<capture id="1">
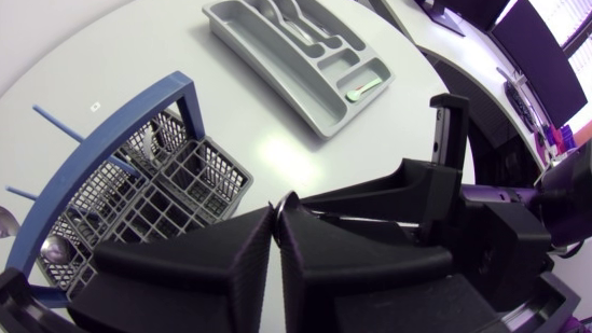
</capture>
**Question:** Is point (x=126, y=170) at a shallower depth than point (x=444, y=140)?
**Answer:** Nope.

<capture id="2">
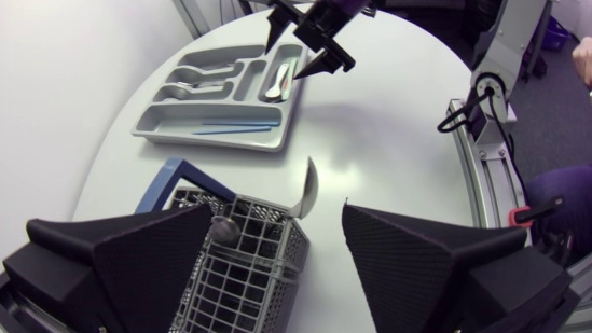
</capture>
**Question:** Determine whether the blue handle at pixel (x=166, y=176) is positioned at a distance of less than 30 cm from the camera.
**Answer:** Yep.

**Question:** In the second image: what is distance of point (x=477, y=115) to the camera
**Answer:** Measured from the camera, point (x=477, y=115) is 27.1 cm away.

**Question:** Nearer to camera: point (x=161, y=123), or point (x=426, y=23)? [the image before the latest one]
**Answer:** Point (x=161, y=123) and point (x=426, y=23) differ in depth, and the closer of them is point (x=161, y=123).

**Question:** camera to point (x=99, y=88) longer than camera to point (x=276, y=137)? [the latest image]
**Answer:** Yep.

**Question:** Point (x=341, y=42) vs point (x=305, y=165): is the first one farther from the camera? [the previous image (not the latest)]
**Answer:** Yep.

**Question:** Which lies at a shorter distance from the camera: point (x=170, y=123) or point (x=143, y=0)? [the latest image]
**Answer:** Of point (x=170, y=123) and point (x=143, y=0), the shallower in depth is point (x=170, y=123).

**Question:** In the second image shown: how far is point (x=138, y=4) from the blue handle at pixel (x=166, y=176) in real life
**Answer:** A straight line from the blue handle at pixel (x=166, y=176) to point (x=138, y=4) would be 94.7 cm long.

